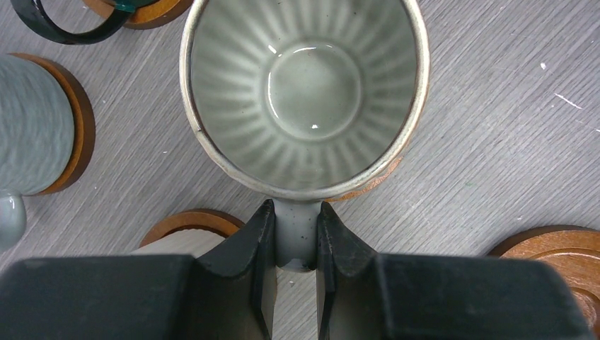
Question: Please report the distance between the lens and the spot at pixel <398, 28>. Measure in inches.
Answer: 4.0

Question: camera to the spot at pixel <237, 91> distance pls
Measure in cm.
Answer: 12.7

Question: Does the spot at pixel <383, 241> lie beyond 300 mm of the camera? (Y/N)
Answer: N

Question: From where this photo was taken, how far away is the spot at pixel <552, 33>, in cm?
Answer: 17.4

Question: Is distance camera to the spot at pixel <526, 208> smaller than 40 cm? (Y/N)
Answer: Y

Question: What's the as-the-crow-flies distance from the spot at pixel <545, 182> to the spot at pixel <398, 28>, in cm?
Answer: 15.1

